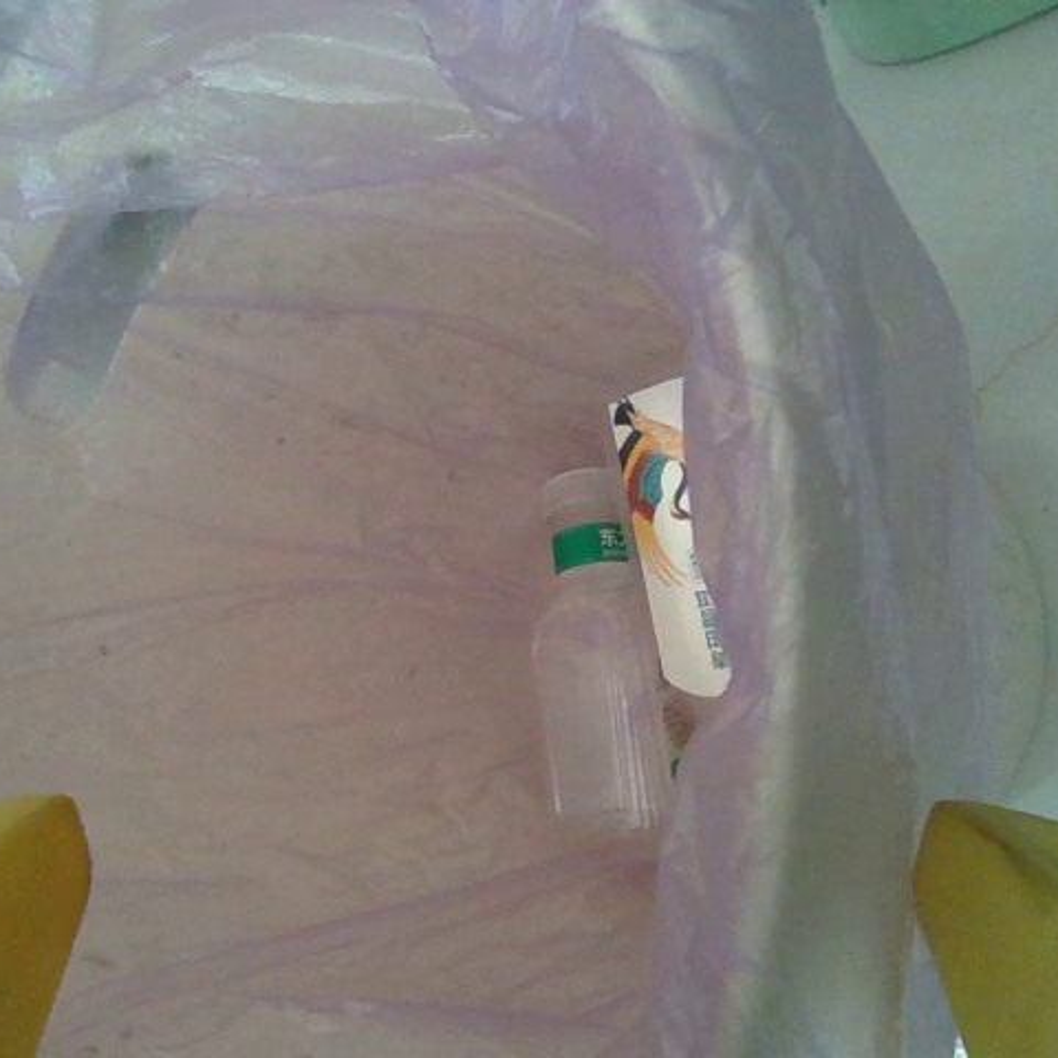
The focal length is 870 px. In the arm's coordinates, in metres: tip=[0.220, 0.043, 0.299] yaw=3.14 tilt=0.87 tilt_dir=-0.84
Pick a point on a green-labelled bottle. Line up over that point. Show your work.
Green-labelled bottle: pixel (594, 695)
Where the gripper would land: (989, 708)
Gap right in the image ≈ -0.144 m
Gap up in the image ≈ 0.002 m
Image right, in the arm's axes = (cos(yaw), sin(yaw)) = (cos(3.14), sin(3.14)) = (-1.000, 0.002)
Image up, in the arm's axes = (-sin(yaw), cos(yaw)) = (-0.002, -1.000)
Move = gap right · image right + gap up · image up = -0.144 · (-1.000, 0.002) + 0.002 · (-0.002, -1.000) = (0.144, -0.002) m
Goal = tip + move = (0.220, 0.043) + (0.144, -0.002) = (0.364, 0.041) m
Distance to move = √(0.144² + (-0.002)²) = 0.144 m
Lined up before the move (within 0.02 m)? 0.144 ≥ 0.02, so no
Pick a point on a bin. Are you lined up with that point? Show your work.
Bin: pixel (230, 552)
Where the gripper would land: (989, 708)
Gap right in the image ≈ -0.203 m
Gap up in the image ≈ 0.055 m
Image right, in the arm's axes = (cos(yaw), sin(yaw)) = (cos(3.14), sin(3.14)) = (-1.000, 0.002)
Image up, in the arm's axes = (-sin(yaw), cos(yaw)) = (-0.002, -1.000)
Move = gap right · image right + gap up · image up = -0.203 · (-1.000, 0.002) + 0.055 · (-0.002, -1.000) = (0.203, -0.055) m
Goal = tip + move = (0.220, 0.043) + (0.203, -0.055) = (0.423, -0.012) m
Distance to move = √(0.203² + (-0.055)²) = 0.210 m
Lined up (within 0.02 m)? 0.210 ≥ 0.02, so no
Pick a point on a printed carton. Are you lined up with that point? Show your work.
Printed carton: pixel (666, 552)
Where the gripper would land: (989, 708)
Gap right in the image ≈ -0.092 m
Gap up in the image ≈ 0.058 m
Image right, in the arm's axes = (cos(yaw), sin(yaw)) = (cos(3.14), sin(3.14)) = (-1.000, 0.002)
Image up, in the arm's axes = (-sin(yaw), cos(yaw)) = (-0.002, -1.000)
Move = gap right · image right + gap up · image up = -0.092 · (-1.000, 0.002) + 0.058 · (-0.002, -1.000) = (0.092, -0.058) m
Goal = tip + move = (0.220, 0.043) + (0.092, -0.058) = (0.312, -0.015) m
Distance to move = √(0.092² + (-0.058)²) = 0.109 m
Lined up (within 0.02 m)? 0.109 ≥ 0.02, so no
